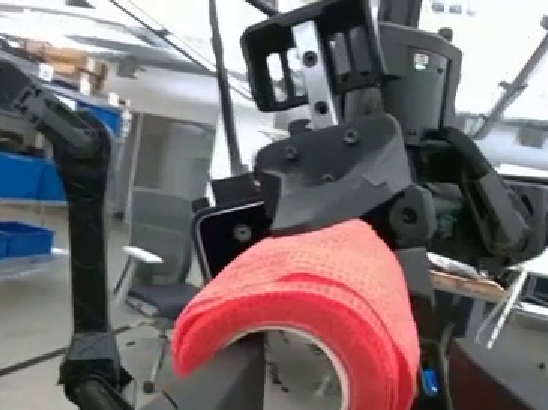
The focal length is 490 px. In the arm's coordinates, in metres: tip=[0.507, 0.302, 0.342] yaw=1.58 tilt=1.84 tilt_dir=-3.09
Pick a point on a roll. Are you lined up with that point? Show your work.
Roll: at (313, 338)
Going straight down, the gripper lands at: (361, 356)
Gap right in the picture ≈ -0.012 m
Gap up in the picture ≈ -0.014 m (as if seen from straight overhead; perspective puts the point's pixel above the landing spot)
Picture right, in the arm's axes = (cos(yaw), sin(yaw)) = (cos(1.58), sin(1.58)) = (-0.009, 1.000)
Picture up, in the arm's axes = (-sin(yaw), cos(yaw)) = (-1.000, -0.009)
Move = gap right × picture right + gap up × picture up = -0.012 × (-0.009, 1.000) + (-0.014) × (-1.000, -0.009) = (0.014, -0.012) m
Goal = tip + move = (0.507, 0.302) + (0.014, -0.012) = (0.521, 0.290) m
Length of the move = √(0.014² + (-0.012)²) = 0.018 m
Lined up (within 0.02 m)? 0.018 < 0.02, so yes
